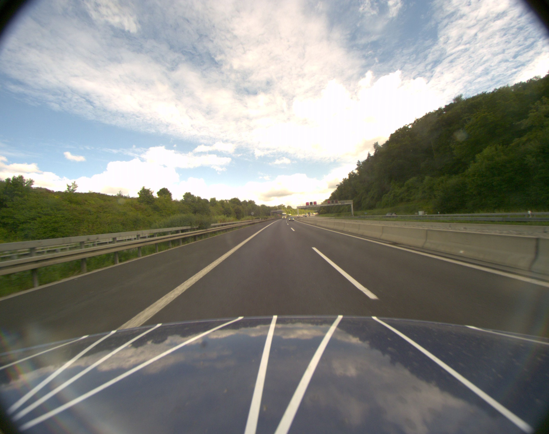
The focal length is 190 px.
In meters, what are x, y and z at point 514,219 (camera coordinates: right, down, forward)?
(22.32, 0.01, 18.00)

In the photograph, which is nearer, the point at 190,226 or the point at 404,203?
the point at 190,226

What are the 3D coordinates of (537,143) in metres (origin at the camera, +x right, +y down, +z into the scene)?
(38.39, -11.07, 28.23)

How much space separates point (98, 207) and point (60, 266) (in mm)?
49431

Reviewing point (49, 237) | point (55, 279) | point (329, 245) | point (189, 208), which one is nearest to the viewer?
point (55, 279)

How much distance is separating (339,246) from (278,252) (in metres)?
3.34

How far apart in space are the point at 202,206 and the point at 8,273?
73.5 m

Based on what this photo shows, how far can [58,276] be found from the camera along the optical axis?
602 cm

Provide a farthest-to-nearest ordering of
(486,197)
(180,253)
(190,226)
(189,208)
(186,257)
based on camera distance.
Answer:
(189,208) → (486,197) → (190,226) → (180,253) → (186,257)

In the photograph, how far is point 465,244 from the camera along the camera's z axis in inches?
259

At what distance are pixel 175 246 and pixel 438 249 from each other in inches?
554

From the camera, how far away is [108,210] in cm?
4215

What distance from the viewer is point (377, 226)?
594 inches

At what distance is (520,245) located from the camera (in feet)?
16.6

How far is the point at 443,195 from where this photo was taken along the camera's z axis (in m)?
44.3

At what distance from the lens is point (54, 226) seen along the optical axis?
30.7m

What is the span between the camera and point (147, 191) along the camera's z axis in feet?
187

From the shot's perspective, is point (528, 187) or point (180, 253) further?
point (528, 187)

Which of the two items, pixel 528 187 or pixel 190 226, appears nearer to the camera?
pixel 190 226

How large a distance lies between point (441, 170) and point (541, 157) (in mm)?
44548

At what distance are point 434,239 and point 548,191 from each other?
128 feet

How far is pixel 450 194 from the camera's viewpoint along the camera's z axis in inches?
1740

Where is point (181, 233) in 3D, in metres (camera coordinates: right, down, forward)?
(-6.93, 1.07, 14.25)
